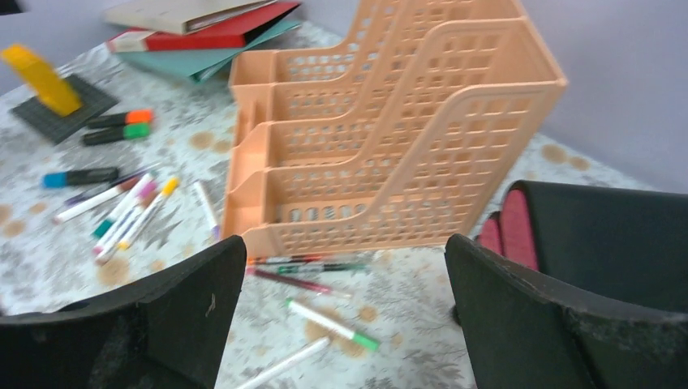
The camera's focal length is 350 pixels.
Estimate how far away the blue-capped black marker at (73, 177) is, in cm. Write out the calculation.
True span ≈ 10.7 cm
Opposite edges: (43, 181), (118, 173)
Span in pixels = √((118 − 43)² + (181 − 173)²) = 75 px
Distance from the camera = focal length × true span ÷ span in pixels = 350 × 10.7 ÷ 75 = 49.9 cm
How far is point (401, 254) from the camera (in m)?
0.473
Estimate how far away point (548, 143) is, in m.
0.578
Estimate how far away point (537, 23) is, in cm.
48.8
